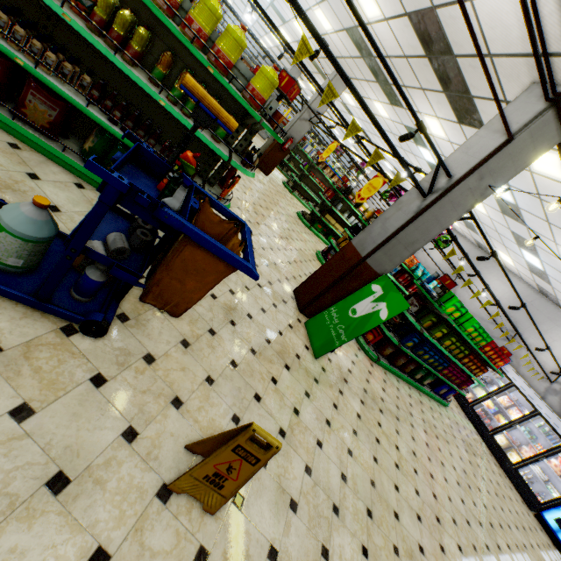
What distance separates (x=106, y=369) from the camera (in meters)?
2.09

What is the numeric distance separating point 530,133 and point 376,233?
2.42 m

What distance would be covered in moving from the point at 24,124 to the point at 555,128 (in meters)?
6.68

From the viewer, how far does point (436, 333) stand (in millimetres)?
6453

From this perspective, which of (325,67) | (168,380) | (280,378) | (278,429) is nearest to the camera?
(168,380)

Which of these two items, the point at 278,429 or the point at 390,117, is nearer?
the point at 278,429

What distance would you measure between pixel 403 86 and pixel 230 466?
955 centimetres

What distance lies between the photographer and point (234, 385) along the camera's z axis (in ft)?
9.62

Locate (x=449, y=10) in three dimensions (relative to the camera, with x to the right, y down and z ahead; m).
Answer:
(2.67, -4.26, 4.44)

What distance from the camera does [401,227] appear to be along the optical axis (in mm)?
4602

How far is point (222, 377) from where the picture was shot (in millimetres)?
2879

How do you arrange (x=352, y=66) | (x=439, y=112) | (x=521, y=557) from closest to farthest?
(x=521, y=557)
(x=439, y=112)
(x=352, y=66)

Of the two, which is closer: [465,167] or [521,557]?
[465,167]

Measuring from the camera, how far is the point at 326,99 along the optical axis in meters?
3.47

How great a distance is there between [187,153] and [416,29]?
6.20 m

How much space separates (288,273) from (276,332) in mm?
2368

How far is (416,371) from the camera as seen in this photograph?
24.7 feet

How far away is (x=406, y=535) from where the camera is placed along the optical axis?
3.37 m

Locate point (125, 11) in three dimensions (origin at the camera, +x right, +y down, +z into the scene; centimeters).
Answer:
(-146, -253, 264)

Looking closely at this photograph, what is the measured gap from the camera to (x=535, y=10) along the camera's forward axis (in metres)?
3.17

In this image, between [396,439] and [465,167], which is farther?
[396,439]

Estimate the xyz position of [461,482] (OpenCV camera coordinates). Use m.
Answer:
(3.71, 4.14, 5.75)

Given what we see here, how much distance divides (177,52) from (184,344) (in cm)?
327
